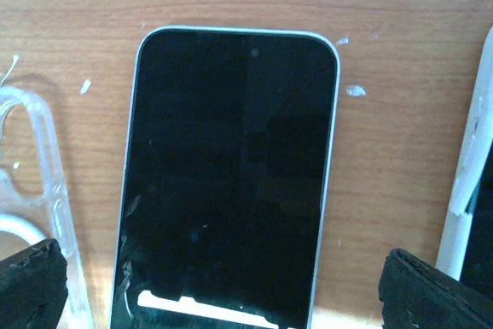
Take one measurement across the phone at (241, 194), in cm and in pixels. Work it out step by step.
Physical size ≈ 7.1 cm
Edges: (122, 183), (324, 203)
Size in pixels = √((324 − 122)² + (203 − 183)²) = 203 px
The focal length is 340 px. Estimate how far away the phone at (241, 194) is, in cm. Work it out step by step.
Depth = focal length × physical size ÷ size in pixels = 340 × 7.1 ÷ 203 = 11.9 cm
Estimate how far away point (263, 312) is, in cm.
11.3
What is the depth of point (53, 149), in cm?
13.6
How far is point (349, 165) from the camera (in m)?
0.117
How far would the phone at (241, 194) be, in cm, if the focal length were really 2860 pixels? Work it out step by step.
Depth = focal length × physical size ÷ size in pixels = 2860 × 7.1 ÷ 203 = 100.0 cm
